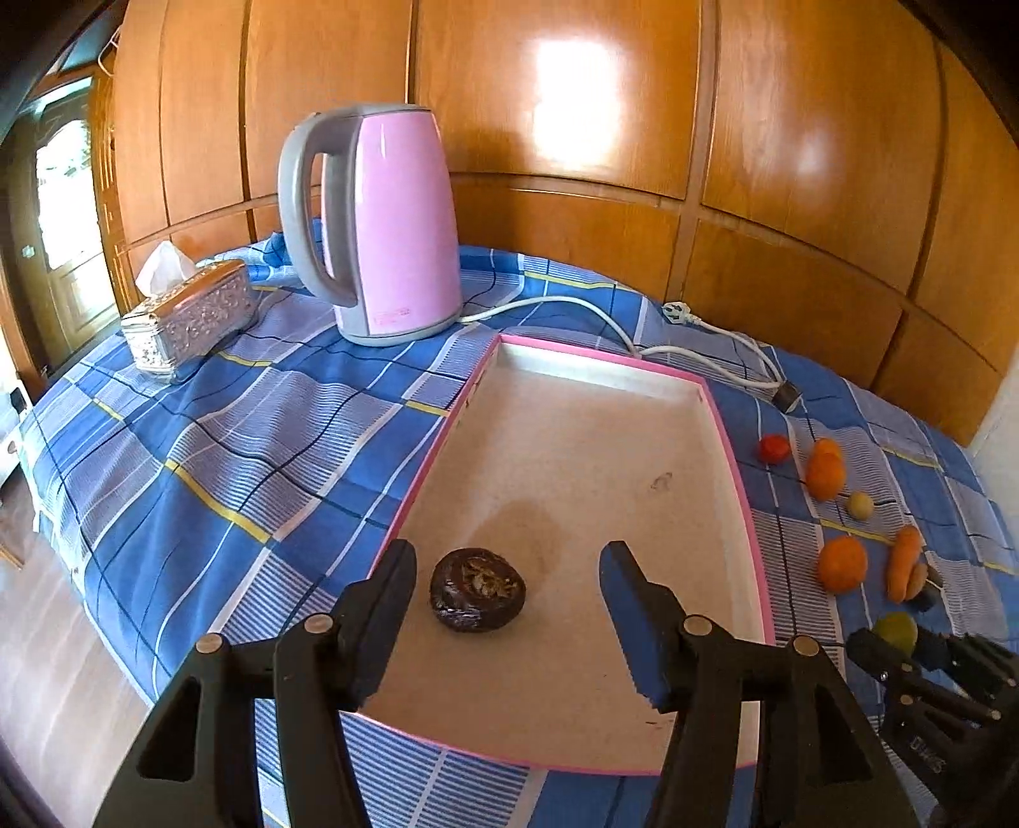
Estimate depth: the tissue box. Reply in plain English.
That's 31.3 cm.
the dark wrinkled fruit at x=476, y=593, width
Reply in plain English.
Best guess: 4.2 cm.
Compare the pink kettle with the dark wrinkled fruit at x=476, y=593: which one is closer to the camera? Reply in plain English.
Pretty sure it's the dark wrinkled fruit.
